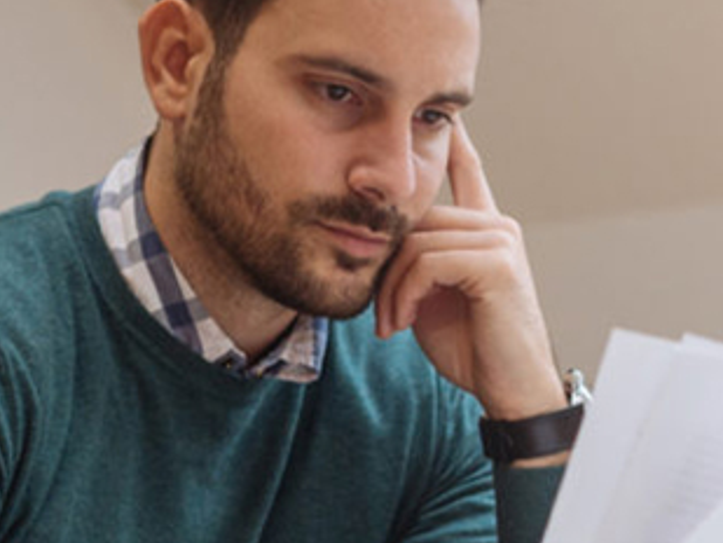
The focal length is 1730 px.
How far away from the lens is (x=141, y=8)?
287 centimetres

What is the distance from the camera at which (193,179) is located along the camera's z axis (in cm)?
112

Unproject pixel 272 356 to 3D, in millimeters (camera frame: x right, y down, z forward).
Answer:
(-59, 56, 1139)

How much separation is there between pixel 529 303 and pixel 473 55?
0.54 feet

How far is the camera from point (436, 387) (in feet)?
4.02

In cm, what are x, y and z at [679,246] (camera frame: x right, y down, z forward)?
(53, -4, 293)

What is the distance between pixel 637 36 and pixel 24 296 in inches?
71.4

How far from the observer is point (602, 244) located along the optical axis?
2.99 m

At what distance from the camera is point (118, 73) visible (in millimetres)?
2817

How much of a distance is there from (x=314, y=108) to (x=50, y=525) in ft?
0.99

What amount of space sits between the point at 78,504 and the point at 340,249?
23 centimetres

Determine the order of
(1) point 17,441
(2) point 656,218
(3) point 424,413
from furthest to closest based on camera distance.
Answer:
1. (2) point 656,218
2. (3) point 424,413
3. (1) point 17,441

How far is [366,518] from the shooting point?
1.16 meters

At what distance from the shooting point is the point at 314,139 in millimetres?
1076

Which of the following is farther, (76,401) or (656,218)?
(656,218)

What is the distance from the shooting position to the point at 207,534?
1.08 m

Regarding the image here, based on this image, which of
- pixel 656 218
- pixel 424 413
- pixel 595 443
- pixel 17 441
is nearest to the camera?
pixel 595 443

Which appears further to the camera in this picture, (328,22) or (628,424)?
(328,22)

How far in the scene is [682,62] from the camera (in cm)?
270

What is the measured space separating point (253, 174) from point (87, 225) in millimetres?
116

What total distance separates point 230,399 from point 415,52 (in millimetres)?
250

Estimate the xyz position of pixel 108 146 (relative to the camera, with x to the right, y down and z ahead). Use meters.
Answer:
(-0.40, -0.20, 2.76)

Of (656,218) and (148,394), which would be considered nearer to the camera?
(148,394)
